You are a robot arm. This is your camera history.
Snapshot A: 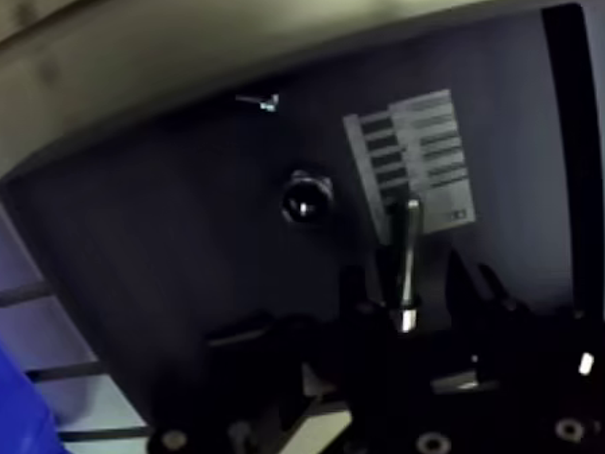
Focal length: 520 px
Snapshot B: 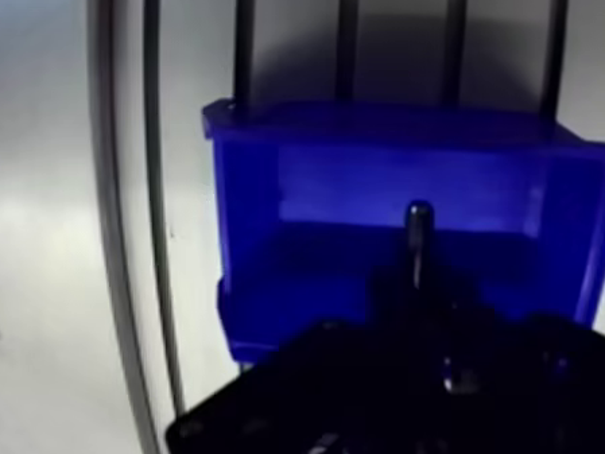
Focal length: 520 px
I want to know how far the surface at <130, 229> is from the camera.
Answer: About 0.288m.
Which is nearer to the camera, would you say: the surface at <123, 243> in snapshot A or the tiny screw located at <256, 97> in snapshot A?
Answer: The tiny screw located at <256, 97> in snapshot A.
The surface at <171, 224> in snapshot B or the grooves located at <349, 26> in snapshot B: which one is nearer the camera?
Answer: The grooves located at <349, 26> in snapshot B.
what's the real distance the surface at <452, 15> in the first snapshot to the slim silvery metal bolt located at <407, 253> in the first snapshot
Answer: About 0.081m.
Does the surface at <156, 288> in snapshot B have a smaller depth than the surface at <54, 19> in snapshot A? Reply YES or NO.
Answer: NO.
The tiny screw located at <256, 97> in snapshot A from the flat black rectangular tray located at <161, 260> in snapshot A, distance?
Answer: About 0.075m.
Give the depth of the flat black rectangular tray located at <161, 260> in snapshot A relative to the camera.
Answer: About 0.193m.
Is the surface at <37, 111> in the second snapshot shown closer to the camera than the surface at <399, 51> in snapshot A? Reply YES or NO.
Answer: NO.
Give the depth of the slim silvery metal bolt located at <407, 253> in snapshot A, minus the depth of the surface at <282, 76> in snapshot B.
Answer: -0.066m.
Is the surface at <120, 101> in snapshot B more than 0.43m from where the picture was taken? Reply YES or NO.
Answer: NO.
